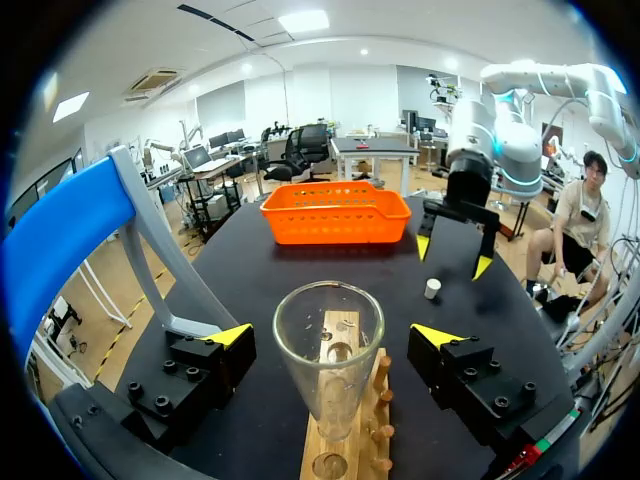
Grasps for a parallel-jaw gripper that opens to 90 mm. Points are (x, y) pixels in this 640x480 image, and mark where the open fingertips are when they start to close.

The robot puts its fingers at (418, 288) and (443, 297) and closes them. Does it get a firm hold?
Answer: Yes

